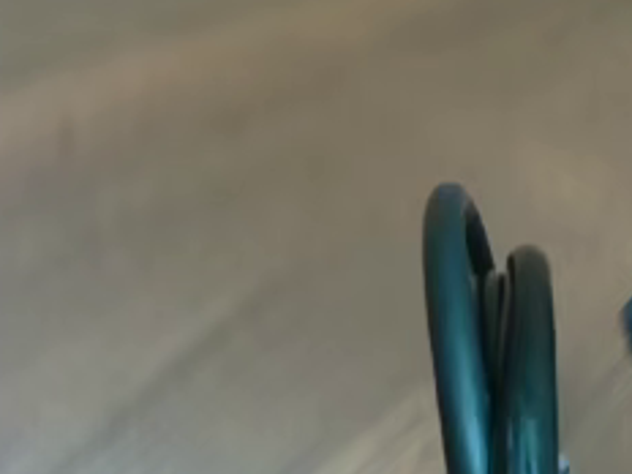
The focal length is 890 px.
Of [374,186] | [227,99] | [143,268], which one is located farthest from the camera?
[227,99]

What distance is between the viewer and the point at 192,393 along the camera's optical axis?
1.677 ft

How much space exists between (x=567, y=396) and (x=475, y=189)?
191 millimetres

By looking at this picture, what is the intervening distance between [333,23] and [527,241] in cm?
29.3

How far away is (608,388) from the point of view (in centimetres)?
53.9

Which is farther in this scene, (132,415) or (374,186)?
(374,186)

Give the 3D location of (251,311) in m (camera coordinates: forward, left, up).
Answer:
(0.556, 0.035, -0.045)

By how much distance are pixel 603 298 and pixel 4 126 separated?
419 mm

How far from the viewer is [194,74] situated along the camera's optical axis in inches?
28.34

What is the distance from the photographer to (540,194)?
0.667 metres

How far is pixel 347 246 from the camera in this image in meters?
0.602

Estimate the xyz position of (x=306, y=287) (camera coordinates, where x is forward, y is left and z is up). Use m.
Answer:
(0.573, 0.003, -0.031)

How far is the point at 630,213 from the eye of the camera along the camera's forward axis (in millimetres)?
665

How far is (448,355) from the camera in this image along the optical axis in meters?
0.089

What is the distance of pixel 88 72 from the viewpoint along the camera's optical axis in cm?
70.5

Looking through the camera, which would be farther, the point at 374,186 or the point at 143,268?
the point at 374,186

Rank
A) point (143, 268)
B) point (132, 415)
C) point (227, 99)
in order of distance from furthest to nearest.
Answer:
point (227, 99), point (143, 268), point (132, 415)

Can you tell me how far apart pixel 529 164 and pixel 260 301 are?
0.844ft

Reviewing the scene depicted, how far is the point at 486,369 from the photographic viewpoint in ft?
0.292

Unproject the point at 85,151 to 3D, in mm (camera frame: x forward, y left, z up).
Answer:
(642, 148, 58)

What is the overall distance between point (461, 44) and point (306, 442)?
44.6 cm

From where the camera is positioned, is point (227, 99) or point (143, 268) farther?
point (227, 99)

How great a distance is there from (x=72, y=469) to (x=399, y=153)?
327 mm
